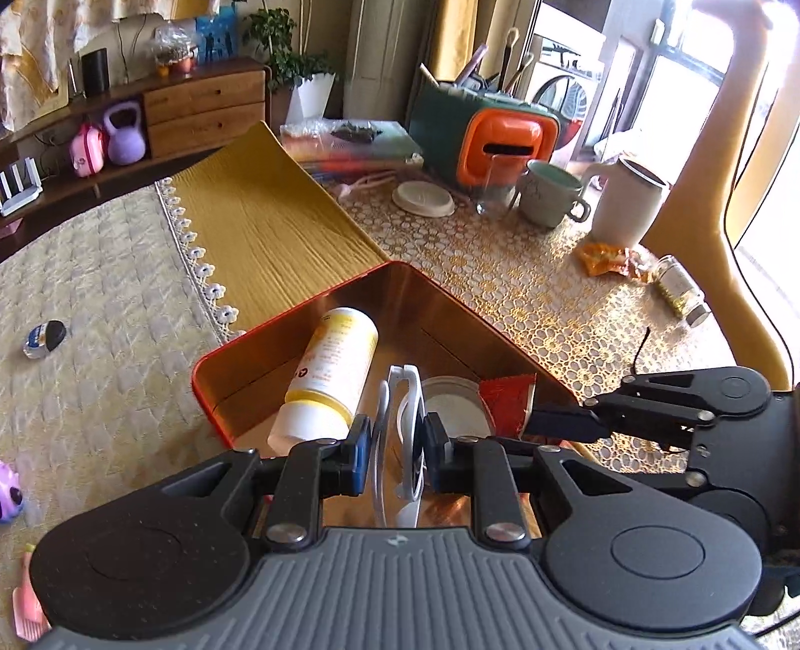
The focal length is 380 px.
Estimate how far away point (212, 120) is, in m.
1.19
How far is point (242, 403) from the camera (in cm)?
24.7
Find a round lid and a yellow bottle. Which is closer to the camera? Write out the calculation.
Round lid: pixel (450, 405), depth ≈ 24.7 cm
Yellow bottle: pixel (333, 375), depth ≈ 22.2 cm
Depths: 22.2 < 24.7
Answer: yellow bottle
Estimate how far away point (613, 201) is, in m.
0.45
